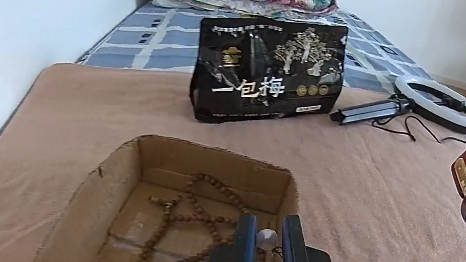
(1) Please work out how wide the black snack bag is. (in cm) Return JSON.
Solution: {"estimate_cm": 14.8}
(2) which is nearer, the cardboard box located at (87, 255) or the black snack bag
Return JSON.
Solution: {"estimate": "cardboard box"}
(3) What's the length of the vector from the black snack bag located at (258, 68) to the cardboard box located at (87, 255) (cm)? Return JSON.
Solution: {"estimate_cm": 32.3}
